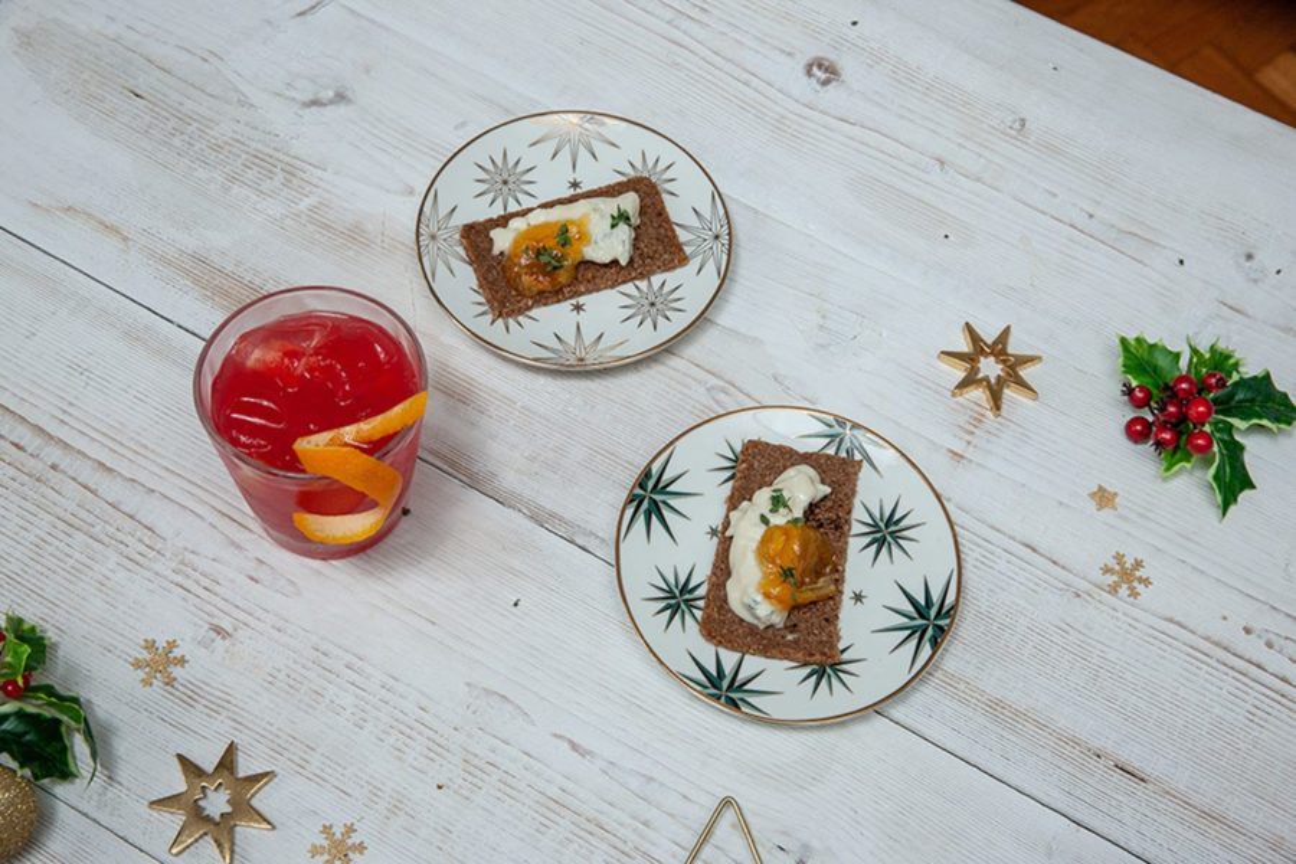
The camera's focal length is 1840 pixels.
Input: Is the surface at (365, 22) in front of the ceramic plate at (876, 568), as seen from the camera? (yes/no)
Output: No.
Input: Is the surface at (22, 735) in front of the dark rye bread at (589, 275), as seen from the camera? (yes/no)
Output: Yes.
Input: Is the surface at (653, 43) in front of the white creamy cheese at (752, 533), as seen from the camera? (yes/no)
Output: No.
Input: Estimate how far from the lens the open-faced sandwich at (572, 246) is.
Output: The open-faced sandwich at (572, 246) sits about 91.0 centimeters away.
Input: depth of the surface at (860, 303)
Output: Close to 94.7 centimeters.
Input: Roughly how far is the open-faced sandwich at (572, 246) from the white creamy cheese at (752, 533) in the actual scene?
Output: About 17.7 centimeters, straight-line.
